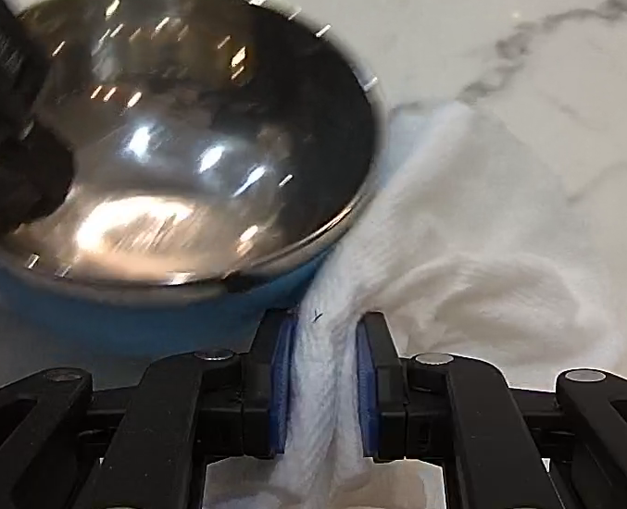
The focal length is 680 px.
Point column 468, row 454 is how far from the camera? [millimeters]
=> 73mm
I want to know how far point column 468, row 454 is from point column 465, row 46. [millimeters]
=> 315mm
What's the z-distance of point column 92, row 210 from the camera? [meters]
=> 0.197m
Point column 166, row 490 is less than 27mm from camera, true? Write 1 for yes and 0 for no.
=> 0
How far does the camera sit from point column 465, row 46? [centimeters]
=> 35.1cm
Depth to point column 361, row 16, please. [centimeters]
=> 35.6cm
